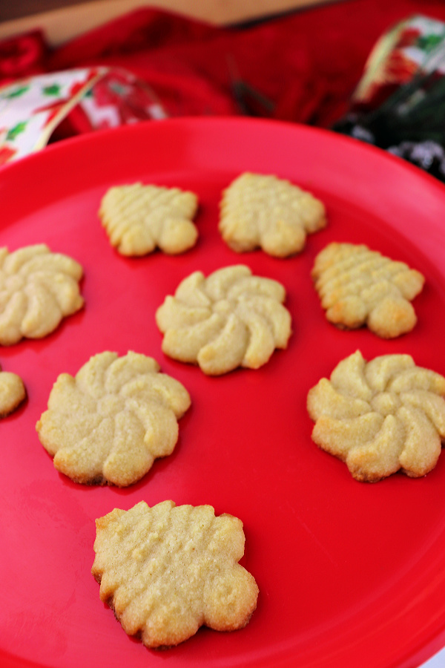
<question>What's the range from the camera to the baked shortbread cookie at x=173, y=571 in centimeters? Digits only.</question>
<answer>24.9</answer>
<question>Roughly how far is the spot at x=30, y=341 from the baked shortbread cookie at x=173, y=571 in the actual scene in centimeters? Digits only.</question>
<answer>10.5</answer>
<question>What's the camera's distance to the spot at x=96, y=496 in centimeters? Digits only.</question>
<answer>27.7</answer>
